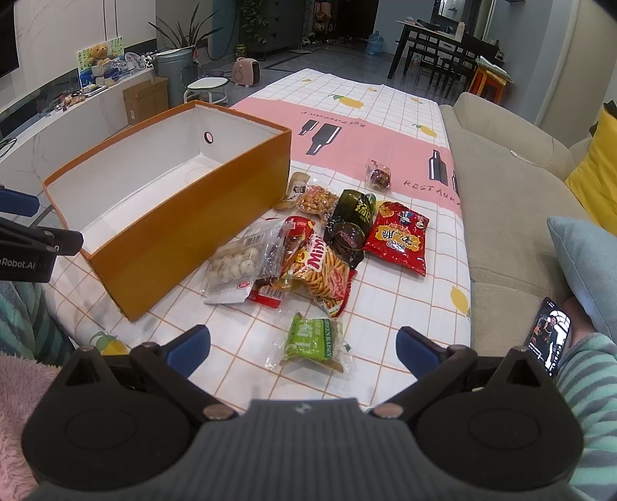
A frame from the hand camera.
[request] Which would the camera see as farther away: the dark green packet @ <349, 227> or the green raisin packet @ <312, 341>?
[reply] The dark green packet.
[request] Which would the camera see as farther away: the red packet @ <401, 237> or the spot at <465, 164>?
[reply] The spot at <465, 164>.
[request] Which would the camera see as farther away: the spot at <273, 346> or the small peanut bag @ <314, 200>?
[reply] The small peanut bag @ <314, 200>.
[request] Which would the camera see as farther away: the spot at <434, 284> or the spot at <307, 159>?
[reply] The spot at <307, 159>.
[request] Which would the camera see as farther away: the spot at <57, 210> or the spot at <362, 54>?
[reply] The spot at <362, 54>.
